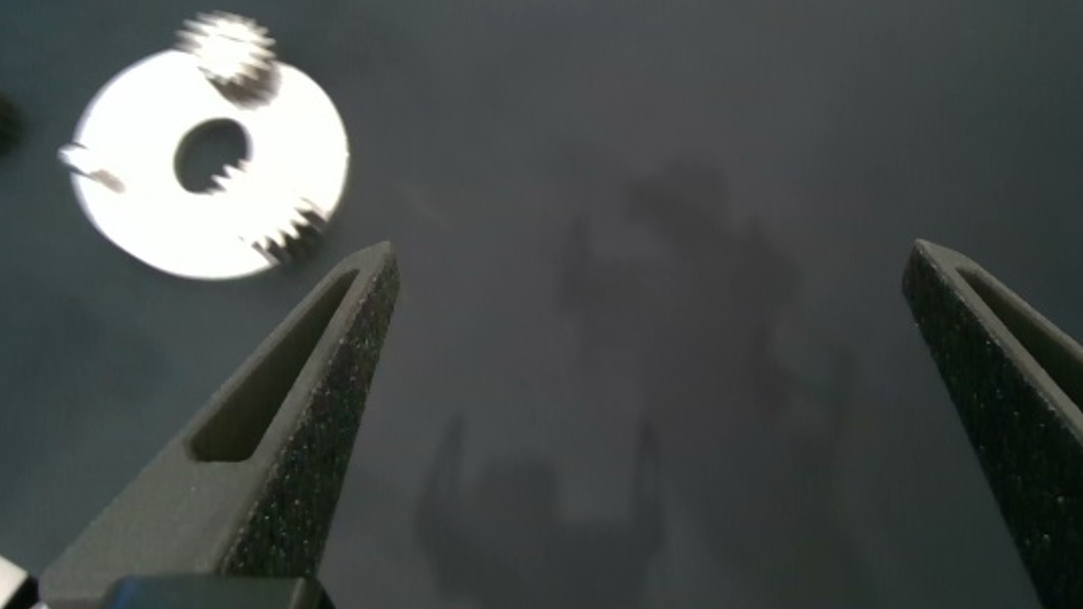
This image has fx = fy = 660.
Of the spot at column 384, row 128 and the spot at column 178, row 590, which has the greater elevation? The spot at column 178, row 590
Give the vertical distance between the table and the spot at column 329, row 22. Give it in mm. Around 0 mm
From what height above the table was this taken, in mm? Around 368 mm
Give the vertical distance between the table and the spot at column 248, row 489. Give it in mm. Around 291 mm
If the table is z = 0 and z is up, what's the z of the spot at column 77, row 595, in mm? Around 299 mm
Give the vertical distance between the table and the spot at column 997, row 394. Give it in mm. Around 279 mm
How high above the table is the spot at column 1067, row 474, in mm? Around 292 mm
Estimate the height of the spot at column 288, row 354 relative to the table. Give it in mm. Around 271 mm
